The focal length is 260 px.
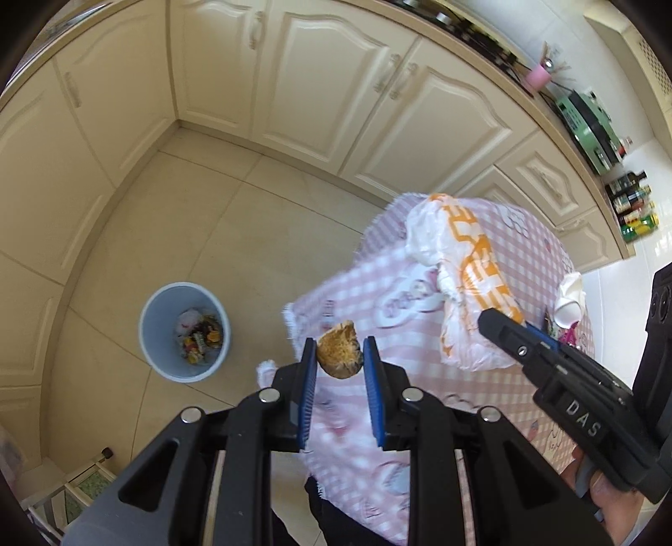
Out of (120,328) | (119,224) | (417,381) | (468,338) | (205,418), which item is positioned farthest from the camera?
(119,224)

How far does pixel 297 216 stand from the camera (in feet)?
3.233

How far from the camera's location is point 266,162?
1.004 m

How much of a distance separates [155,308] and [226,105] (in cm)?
77.3

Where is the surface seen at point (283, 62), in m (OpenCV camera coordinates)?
(-0.166, -0.652, 0.554)

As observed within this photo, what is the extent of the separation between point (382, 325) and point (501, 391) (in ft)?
0.537

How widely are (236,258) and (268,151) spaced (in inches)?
19.24

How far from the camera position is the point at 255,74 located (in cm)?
61.0

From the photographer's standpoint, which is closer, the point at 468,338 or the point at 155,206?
the point at 468,338

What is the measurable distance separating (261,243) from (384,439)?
91.7 cm

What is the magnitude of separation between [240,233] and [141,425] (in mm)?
816

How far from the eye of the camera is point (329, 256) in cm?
98.2

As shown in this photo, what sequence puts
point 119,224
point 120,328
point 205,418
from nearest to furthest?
1. point 205,418
2. point 120,328
3. point 119,224

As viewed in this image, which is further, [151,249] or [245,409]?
[151,249]

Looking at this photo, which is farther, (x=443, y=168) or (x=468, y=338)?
(x=443, y=168)

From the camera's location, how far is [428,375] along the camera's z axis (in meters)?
0.204

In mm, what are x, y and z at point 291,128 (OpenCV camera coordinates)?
(-174, -555, 816)

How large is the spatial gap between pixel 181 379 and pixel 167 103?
104.5 cm

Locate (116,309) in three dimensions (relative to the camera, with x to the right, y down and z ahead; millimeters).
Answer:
(-802, 106, 674)

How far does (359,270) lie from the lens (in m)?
0.319

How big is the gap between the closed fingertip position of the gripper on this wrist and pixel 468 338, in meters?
0.086

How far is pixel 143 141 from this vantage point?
70.0 centimetres

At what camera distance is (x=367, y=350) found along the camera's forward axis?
0.112 m

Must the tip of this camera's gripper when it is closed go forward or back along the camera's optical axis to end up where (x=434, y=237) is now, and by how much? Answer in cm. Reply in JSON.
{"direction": "forward", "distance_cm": 2.6}

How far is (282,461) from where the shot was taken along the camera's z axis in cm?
72.5

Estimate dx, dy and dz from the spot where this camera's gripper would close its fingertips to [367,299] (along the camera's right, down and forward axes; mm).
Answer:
(32, -14, 154)

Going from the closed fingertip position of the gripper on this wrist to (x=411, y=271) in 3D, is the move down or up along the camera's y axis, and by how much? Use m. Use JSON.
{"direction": "up", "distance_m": 0.044}
